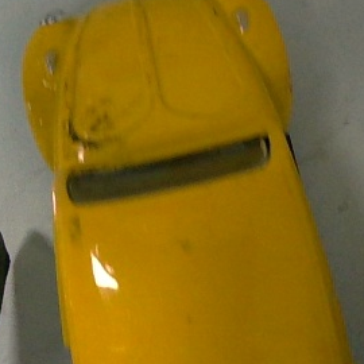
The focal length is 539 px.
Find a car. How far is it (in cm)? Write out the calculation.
Pixel: (182, 232)
Opposite edges: (56, 262), (307, 200)
Span in the image = √((307 − 56)² + (262 − 200)²) = 259 px
Actual span ≈ 3.9 cm
Distance from the camera = focal length × actual span / span in the image = 539 × 3.9 / 259 = 8.1 cm
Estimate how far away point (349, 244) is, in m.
0.106
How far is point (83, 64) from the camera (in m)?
0.087
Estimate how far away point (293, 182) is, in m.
0.081
